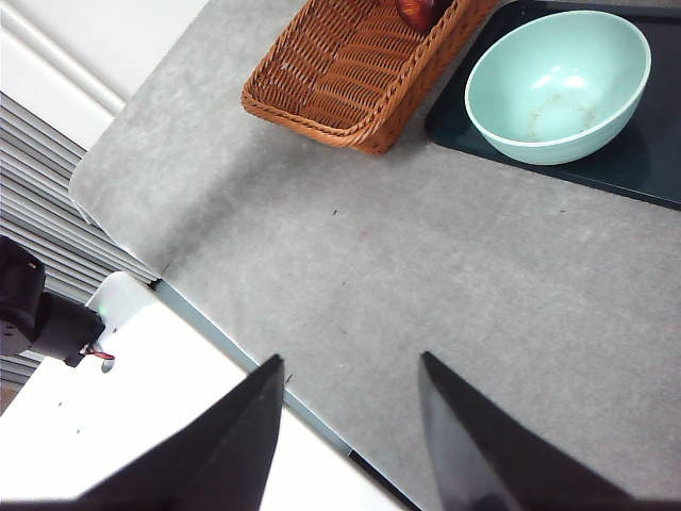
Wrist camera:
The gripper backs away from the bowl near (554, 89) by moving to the left.
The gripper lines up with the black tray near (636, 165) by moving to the right.
